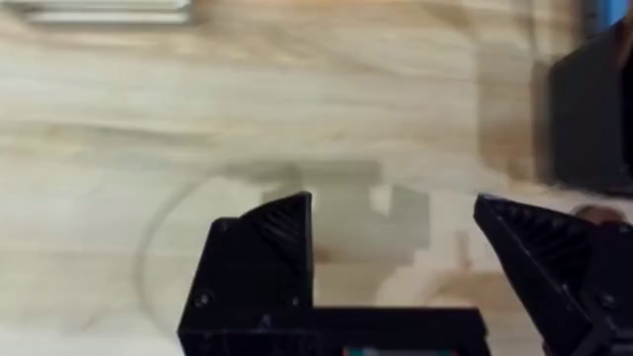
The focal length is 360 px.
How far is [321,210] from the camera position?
40.3 cm

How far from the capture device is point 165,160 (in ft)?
1.293

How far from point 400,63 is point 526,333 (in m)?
0.345

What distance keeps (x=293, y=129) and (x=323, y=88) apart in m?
0.060

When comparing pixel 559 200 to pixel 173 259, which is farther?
pixel 559 200

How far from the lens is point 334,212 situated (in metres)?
0.405

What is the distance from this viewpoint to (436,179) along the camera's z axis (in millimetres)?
418

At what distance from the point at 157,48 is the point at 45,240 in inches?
9.36

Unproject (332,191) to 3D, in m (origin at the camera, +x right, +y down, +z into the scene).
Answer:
(0.022, 0.011, 0.406)

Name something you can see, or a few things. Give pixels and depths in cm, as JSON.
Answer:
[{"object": "caddy", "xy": [590, 109], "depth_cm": 34.1}]

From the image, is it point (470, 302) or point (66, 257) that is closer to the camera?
point (66, 257)

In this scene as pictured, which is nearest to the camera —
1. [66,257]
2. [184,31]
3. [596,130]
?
[596,130]

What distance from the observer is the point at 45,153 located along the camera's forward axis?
384 mm

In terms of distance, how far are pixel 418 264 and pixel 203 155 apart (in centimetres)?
27.1

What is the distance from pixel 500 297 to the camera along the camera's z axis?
413mm

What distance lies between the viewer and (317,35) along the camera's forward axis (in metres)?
0.421

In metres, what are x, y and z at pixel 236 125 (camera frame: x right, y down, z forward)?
(-0.086, -0.063, 0.404)

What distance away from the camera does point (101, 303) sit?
0.377 m
